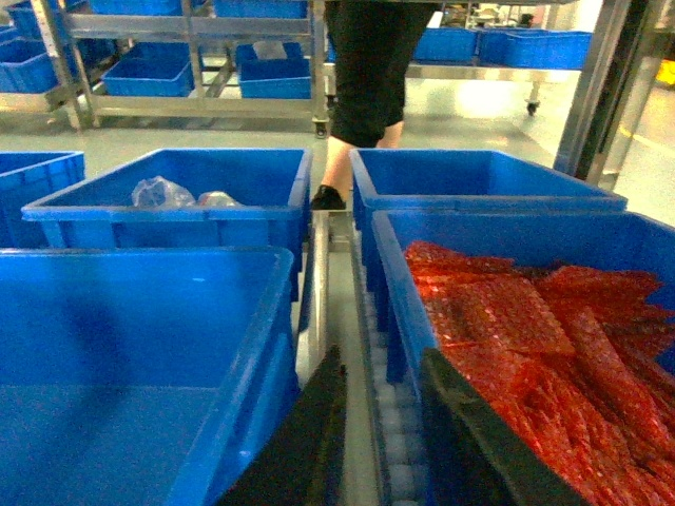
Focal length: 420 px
Need to know the nearer one: the spot at (365,374) or the spot at (454,447).
(1) the spot at (365,374)
(2) the spot at (454,447)
Answer:
2
Using depth, how far is the spot at (100,237) from the spot at (365,374)?
(1) 30.2 inches
(2) 59.3 inches
(3) 15.3 inches
Answer:
3
Which of the spot at (100,237) and the spot at (240,361) is the camera farther from?
(1) the spot at (100,237)
(2) the spot at (240,361)
Answer:
1
Determine whether the spot at (575,337) is positioned at a distance of less than 20 inches from the camera.
(1) No
(2) Yes
Answer:
2
Please tell me the depth of the spot at (431,384) as seen from the camera.
(1) 3.4 inches
(2) 1.9 inches
Answer:
1
Report the point-to-point distance between the spot at (431,384) and the spot at (240,361).
(1) 14.8 inches
(2) 3.5 inches
(3) 30.6 inches
(4) 7.2 inches
Answer:
4
Guess how far the spot at (105,285) is from the lens.
(1) 5.8 inches
(2) 9.6 inches
(3) 15.8 inches
Answer:
3
